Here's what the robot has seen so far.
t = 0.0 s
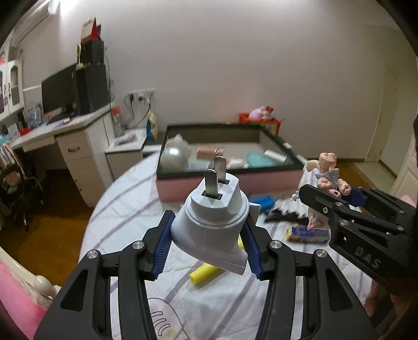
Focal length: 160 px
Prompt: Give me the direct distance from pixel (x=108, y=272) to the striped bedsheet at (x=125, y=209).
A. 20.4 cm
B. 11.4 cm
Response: A. 20.4 cm

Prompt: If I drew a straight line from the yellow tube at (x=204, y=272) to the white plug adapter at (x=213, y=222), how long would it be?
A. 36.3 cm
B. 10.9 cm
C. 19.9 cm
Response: B. 10.9 cm

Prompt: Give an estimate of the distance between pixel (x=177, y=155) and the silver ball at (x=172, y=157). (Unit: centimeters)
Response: 1.0 cm

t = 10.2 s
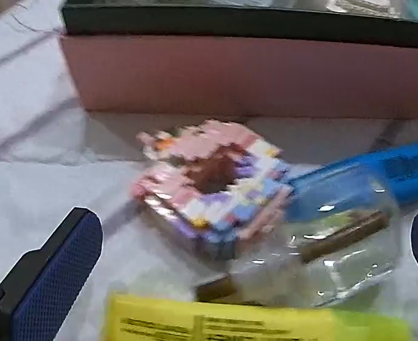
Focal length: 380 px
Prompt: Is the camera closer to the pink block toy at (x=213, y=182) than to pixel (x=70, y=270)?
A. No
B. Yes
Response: A. No

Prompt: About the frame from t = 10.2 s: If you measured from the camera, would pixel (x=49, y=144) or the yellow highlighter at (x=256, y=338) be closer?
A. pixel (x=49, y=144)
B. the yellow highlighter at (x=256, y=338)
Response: B. the yellow highlighter at (x=256, y=338)

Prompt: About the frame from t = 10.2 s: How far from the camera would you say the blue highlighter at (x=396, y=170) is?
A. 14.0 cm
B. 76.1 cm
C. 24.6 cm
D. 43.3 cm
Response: A. 14.0 cm

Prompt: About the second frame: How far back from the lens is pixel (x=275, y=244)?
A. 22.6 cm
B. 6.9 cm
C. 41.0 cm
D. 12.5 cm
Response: D. 12.5 cm

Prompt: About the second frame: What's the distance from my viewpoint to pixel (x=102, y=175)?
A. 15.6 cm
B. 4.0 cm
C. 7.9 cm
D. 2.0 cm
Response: A. 15.6 cm

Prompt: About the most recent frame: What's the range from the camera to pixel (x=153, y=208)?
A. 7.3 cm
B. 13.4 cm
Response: B. 13.4 cm

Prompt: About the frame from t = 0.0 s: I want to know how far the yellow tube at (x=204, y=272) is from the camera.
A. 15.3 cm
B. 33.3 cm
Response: A. 15.3 cm

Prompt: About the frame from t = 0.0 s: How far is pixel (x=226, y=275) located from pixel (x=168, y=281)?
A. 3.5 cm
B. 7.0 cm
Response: B. 7.0 cm

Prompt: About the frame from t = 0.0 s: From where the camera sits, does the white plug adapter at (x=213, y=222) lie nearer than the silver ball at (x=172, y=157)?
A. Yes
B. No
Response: A. Yes

